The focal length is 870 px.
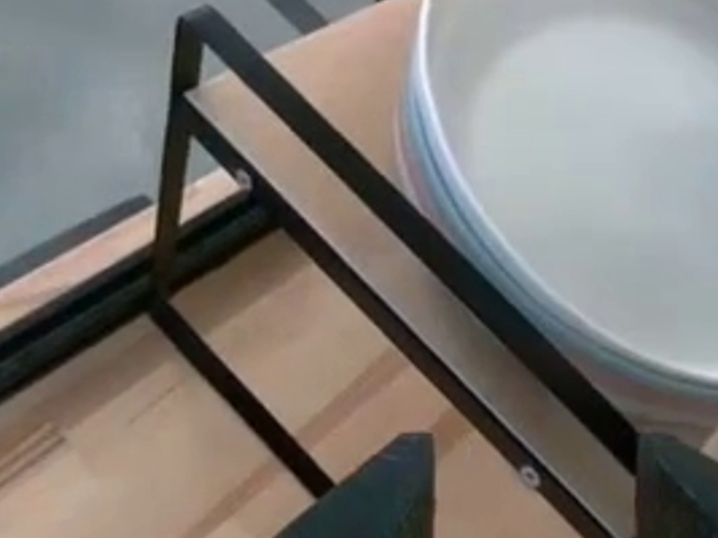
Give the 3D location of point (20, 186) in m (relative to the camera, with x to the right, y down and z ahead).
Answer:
(-0.519, -0.124, 1.434)

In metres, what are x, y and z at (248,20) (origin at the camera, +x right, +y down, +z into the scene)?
(-0.206, -0.479, 1.755)

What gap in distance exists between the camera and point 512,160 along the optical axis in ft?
0.906

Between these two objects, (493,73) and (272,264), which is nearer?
(493,73)

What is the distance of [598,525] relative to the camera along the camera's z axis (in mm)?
247

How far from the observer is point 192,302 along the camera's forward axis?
420 millimetres

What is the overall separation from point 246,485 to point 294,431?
0.033 m

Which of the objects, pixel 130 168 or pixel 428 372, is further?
pixel 130 168

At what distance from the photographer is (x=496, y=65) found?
28.4 centimetres

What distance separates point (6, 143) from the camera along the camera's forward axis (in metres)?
1.470

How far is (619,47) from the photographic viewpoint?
1.010 feet

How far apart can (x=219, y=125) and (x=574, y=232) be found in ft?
0.386

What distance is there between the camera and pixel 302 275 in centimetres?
44.2

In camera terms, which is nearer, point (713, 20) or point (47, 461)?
point (713, 20)

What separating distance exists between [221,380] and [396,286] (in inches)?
6.15

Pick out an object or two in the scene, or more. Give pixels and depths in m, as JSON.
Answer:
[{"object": "shelf", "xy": [307, 211], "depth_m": 0.277}, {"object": "pale white plate", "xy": [652, 141], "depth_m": 0.298}]

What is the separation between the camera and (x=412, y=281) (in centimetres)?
27.0

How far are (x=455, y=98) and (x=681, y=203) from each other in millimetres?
88
